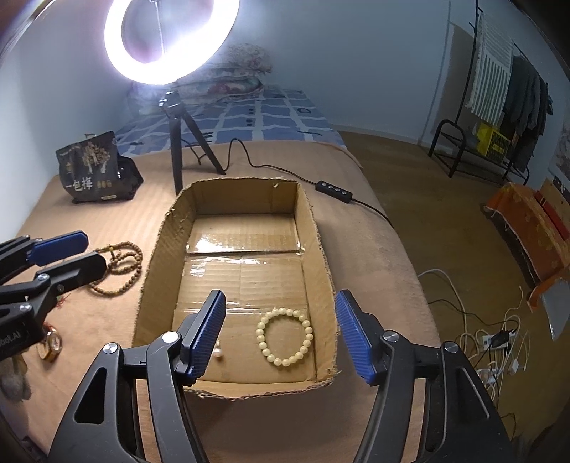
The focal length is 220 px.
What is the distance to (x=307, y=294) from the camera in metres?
0.245

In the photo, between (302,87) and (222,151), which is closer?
(222,151)

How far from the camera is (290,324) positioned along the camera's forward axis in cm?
21.8

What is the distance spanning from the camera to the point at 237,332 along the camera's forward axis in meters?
0.212

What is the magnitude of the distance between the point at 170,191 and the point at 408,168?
1400 mm

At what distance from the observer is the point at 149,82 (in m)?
0.253

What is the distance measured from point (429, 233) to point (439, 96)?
4.617 ft

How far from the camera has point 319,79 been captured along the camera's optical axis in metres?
1.234

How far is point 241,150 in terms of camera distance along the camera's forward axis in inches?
19.93

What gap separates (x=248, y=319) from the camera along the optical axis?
22.3 cm

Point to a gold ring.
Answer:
(50, 347)

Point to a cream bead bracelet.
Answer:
[261,332]

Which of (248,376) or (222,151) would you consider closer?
(248,376)

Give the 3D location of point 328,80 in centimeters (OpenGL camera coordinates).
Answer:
(34.3, 110.5, -124.1)

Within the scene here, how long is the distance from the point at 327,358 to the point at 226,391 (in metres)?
0.086

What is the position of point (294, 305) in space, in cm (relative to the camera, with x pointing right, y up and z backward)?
(1.6, -7.7, -23.7)

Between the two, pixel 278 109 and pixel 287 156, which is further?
pixel 278 109

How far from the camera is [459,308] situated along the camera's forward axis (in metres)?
0.558

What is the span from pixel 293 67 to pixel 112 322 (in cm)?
161.1

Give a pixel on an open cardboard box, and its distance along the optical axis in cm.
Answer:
(245, 181), 29.9 cm
